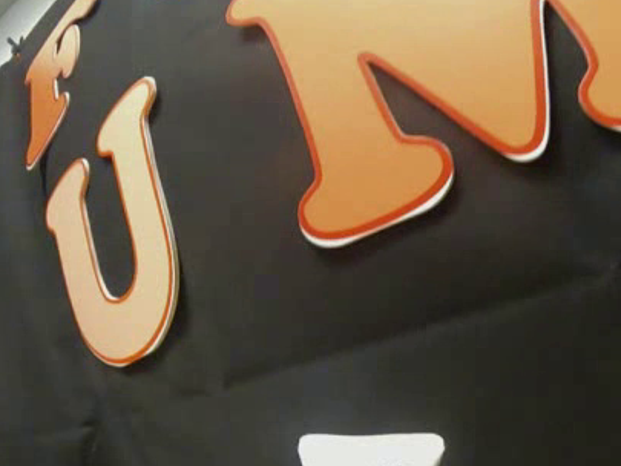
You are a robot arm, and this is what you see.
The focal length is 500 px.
distance from camera to the point at 132,192: 20 inches
the point at 529,19 range from camera: 11 inches
the point at 446,284 range from camera: 12 inches
